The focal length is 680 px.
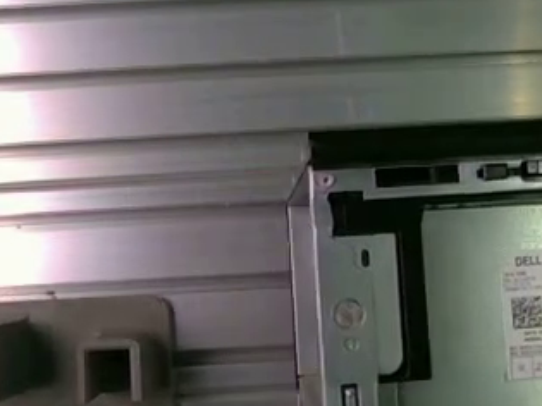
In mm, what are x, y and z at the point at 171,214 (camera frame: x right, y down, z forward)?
(-55, 6, 379)

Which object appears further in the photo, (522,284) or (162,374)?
(162,374)

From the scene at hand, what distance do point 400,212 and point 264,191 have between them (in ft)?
0.57

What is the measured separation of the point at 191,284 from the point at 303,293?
63 millimetres

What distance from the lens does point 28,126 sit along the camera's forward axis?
38.2 cm

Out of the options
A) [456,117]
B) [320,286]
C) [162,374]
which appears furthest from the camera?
[456,117]

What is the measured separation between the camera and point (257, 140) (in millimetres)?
384

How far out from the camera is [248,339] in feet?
1.23

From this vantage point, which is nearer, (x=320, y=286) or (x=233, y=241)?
(x=320, y=286)

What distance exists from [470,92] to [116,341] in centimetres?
23.8

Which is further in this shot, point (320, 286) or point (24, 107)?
point (24, 107)

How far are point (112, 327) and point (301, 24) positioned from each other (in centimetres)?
19.9

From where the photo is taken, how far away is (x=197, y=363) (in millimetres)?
374

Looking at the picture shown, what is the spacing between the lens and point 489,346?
0.22 m

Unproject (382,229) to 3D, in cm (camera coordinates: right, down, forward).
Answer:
(3.5, 0.8, 21.2)

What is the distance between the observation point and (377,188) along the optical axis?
0.705ft

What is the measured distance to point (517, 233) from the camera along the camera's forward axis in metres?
0.22

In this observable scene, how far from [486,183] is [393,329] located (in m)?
0.06

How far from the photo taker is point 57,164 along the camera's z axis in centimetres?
38.0

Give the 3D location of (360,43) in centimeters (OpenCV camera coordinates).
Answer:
(5.1, -9.1, 39.1)

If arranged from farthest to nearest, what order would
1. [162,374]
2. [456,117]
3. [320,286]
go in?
[456,117] > [162,374] > [320,286]

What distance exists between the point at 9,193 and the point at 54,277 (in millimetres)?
53

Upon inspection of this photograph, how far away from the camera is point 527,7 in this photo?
15.61 inches
